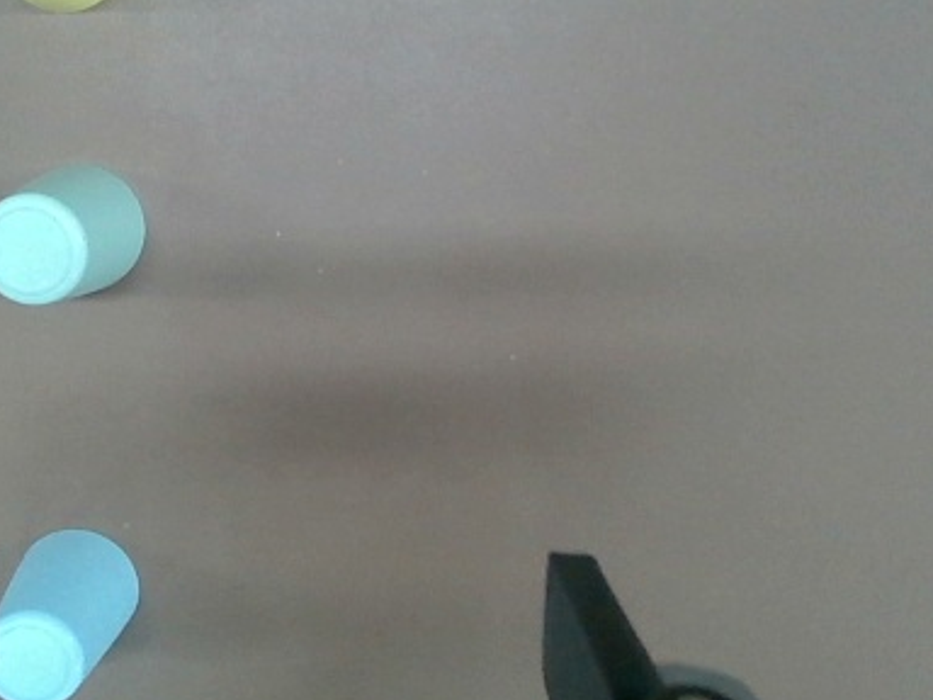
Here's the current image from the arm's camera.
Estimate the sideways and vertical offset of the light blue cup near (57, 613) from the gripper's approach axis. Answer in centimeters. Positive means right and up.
-14, -18

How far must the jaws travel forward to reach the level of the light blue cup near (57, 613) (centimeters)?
32

